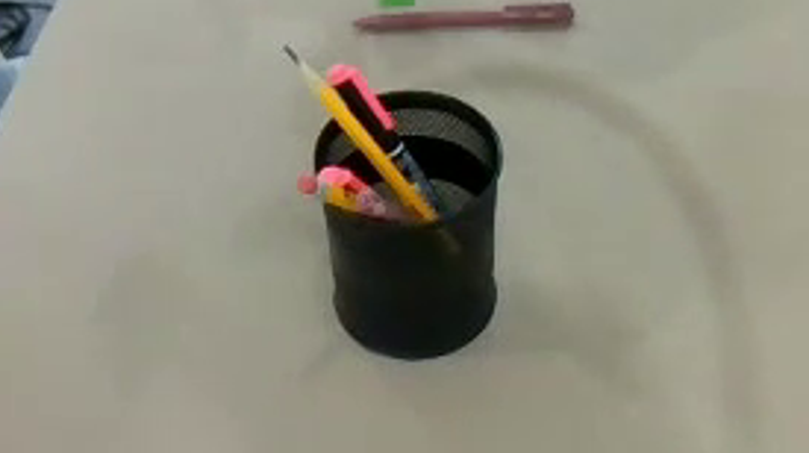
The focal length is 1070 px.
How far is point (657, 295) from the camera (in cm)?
53.0
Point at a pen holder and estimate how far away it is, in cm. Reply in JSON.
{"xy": [416, 292], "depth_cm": 47.6}
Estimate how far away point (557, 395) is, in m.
0.501
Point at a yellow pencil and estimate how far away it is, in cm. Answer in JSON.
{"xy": [404, 189], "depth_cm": 45.0}
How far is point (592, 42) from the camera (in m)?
0.647
